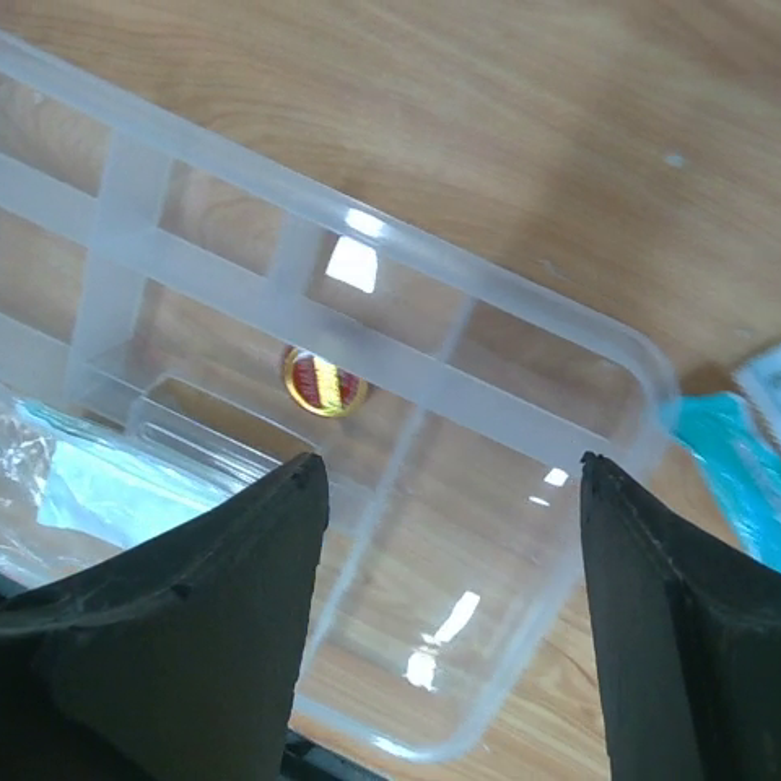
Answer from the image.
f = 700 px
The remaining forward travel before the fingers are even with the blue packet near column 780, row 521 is 1.3 cm.
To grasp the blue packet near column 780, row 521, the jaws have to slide right.
